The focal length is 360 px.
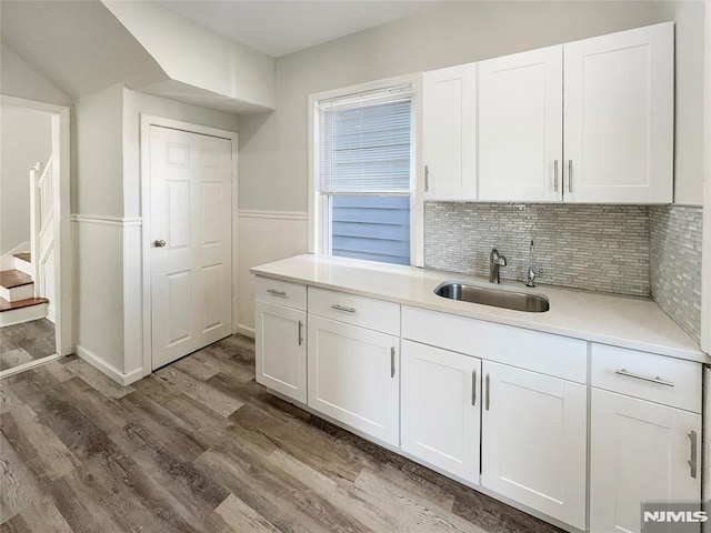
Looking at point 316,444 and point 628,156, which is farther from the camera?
point 316,444

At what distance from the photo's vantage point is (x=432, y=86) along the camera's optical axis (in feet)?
6.73

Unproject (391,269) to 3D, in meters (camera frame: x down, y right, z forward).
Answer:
(0.02, 0.25, 2.51)

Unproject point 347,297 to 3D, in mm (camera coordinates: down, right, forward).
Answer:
(171, -47, 2008)

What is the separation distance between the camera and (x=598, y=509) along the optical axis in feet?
4.58

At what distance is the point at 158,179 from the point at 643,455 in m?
3.35

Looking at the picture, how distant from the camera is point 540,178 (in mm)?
1762

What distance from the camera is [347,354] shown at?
6.71ft

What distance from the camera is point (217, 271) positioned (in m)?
3.46

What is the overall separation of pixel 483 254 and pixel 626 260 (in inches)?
28.5

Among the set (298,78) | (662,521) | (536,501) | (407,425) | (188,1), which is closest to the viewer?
(662,521)

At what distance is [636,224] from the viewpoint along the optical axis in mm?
1840

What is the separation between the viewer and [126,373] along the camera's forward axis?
2734 mm

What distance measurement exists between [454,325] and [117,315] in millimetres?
2556

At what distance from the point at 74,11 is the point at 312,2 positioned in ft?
4.67

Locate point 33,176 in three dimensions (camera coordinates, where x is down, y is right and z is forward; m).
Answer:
(-1.09, -3.88, 4.32)

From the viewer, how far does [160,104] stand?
282 cm

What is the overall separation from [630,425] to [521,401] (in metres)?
0.37

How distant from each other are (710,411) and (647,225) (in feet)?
3.29

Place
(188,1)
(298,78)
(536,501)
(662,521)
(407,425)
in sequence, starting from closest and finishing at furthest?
(662,521) → (536,501) → (407,425) → (188,1) → (298,78)

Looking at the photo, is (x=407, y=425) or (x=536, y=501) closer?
(x=536, y=501)

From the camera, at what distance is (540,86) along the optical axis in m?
1.72

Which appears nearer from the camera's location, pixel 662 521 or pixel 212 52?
pixel 662 521
